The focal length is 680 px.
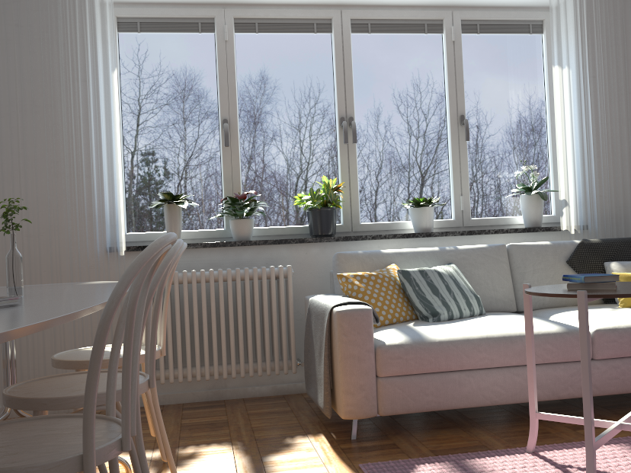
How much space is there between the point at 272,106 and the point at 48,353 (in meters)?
2.01

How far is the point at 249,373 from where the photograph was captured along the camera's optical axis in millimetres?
3818

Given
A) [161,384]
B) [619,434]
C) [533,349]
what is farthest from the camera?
[161,384]

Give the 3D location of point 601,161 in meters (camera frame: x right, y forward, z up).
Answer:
(1.84, 4.37, 0.49)

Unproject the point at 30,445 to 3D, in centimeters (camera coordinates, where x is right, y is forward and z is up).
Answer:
(-56, 132, -41)

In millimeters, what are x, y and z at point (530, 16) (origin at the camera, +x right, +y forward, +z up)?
(1464, 4633, 1503)

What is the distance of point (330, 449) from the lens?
292 centimetres

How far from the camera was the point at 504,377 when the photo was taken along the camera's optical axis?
3097 mm

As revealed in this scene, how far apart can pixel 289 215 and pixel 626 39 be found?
97.9 inches

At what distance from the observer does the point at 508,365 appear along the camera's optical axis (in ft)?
10.2

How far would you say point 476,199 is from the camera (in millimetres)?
4577

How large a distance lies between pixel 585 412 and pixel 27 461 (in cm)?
176

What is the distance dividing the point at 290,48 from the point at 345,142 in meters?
0.72

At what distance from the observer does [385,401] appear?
9.85 feet

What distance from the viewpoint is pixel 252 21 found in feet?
14.2

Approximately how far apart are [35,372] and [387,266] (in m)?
2.06

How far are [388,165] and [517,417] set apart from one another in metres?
1.86

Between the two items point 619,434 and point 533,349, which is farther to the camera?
point 619,434

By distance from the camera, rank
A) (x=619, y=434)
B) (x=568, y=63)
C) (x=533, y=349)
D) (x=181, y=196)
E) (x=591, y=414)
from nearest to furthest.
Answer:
(x=591, y=414) → (x=533, y=349) → (x=619, y=434) → (x=181, y=196) → (x=568, y=63)

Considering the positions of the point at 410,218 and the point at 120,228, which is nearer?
the point at 120,228

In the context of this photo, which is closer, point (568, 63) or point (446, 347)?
point (446, 347)

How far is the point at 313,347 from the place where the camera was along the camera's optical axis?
3473mm

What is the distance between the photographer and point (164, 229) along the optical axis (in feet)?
13.9
